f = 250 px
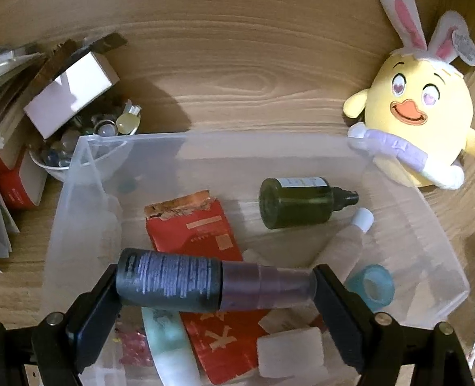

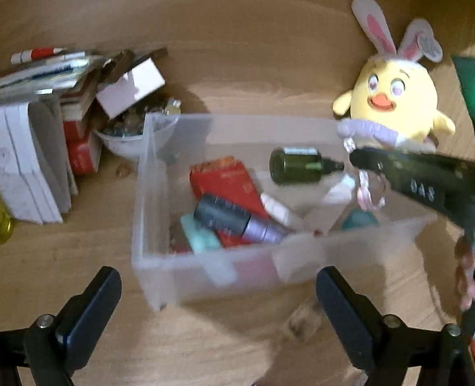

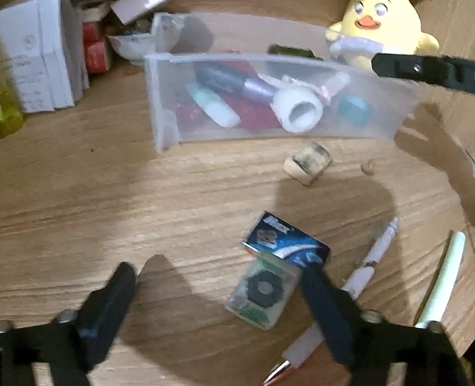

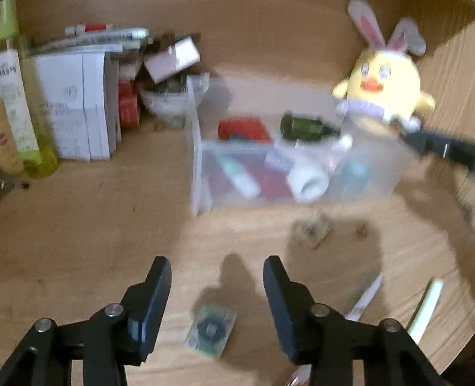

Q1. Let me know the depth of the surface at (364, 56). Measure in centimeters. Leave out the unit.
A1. 38.2

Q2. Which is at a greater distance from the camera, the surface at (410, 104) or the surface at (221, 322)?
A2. surface at (410, 104)

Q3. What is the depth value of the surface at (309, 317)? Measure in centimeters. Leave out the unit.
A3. 7.4

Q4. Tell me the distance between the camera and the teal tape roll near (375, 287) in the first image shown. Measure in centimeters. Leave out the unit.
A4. 17.0

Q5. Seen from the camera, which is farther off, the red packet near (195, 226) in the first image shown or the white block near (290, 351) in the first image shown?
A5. red packet

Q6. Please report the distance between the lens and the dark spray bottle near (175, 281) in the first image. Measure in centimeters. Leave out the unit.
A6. 9.0

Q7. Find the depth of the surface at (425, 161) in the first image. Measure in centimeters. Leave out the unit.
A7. 20.5

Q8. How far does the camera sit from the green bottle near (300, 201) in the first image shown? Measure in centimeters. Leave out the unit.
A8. 18.5

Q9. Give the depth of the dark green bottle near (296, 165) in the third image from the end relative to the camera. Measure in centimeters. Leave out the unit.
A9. 26.1

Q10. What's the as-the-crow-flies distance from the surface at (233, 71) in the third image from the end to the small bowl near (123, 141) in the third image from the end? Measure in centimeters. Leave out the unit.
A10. 18.8

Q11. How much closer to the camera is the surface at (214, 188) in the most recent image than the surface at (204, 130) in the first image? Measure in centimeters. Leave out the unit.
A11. 8.2

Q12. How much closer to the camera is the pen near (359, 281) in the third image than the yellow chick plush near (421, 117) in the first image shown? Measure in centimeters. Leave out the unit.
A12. 9.0

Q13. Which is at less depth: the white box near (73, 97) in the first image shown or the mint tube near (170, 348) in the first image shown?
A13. mint tube

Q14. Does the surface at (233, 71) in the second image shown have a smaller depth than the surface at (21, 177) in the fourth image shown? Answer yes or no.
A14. no

